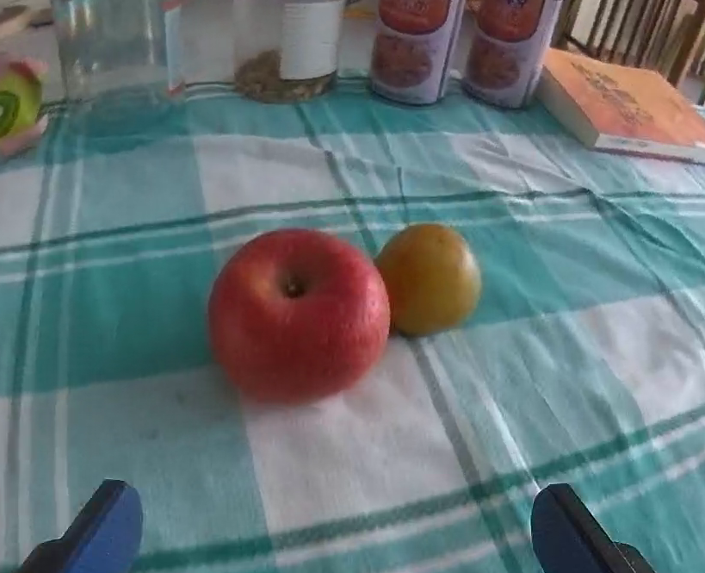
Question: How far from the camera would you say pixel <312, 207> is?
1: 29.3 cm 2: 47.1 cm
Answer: 1

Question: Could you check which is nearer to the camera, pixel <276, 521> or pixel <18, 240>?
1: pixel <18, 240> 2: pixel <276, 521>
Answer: 2

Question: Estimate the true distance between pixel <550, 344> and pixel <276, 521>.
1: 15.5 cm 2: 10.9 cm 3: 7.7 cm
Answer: 1

